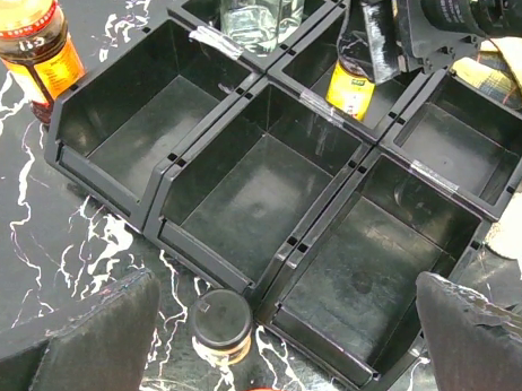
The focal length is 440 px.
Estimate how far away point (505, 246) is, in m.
0.429
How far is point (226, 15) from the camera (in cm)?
44.8
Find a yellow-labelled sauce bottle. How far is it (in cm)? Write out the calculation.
Position in the image: (15, 12)
Edge pixels: (1, 58), (63, 14)
Apparent span = √((63 − 1)² + (58 − 14)²) = 76 px
True span ≈ 6.1 cm
Depth = focal length × true span / apparent span = 440 × 6.1 / 76 = 35.3 cm
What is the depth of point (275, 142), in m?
0.464
